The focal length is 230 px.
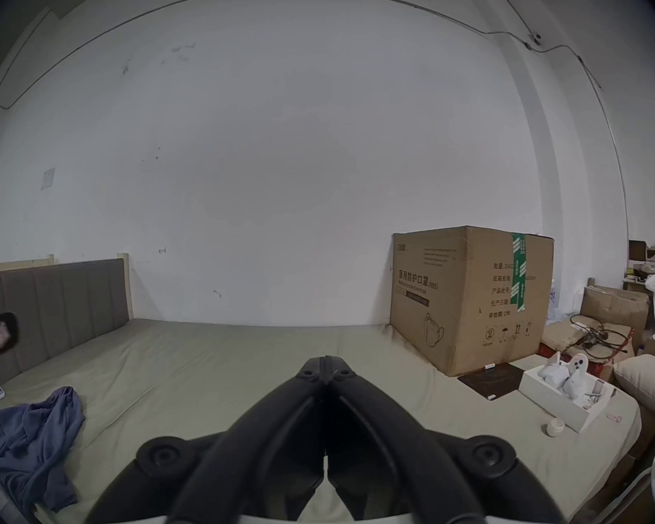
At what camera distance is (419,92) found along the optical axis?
119.1 cm

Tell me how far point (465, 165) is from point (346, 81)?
0.91m

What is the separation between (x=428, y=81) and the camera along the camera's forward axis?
46.85 inches

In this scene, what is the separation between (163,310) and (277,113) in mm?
1273

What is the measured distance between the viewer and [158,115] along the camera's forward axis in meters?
1.00

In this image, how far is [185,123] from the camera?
103.8 cm

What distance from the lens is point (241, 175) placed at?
110.7 centimetres

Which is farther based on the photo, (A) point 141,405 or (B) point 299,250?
(B) point 299,250

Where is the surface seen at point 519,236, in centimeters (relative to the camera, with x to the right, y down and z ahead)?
(68.6, -9.3, 65.0)

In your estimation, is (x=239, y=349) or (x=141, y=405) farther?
(x=239, y=349)

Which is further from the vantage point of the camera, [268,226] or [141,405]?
[268,226]

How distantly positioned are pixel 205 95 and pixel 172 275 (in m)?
1.07

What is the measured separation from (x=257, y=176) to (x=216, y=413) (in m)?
1.05

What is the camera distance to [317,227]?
117.6 cm

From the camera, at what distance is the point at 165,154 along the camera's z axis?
3.398 feet

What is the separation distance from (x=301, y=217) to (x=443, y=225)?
81.4 centimetres

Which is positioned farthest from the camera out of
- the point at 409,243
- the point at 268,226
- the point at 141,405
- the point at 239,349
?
the point at 268,226

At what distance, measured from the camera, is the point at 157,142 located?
1.02m

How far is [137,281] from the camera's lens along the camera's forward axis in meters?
1.06

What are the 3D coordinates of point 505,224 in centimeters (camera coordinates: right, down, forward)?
(123.7, -26.4, 131.0)

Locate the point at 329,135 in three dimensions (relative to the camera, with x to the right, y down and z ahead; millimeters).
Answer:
(16, -690, 1154)

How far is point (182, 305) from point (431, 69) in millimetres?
2224

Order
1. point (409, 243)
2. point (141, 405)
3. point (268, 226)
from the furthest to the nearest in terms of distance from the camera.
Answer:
1. point (268, 226)
2. point (409, 243)
3. point (141, 405)
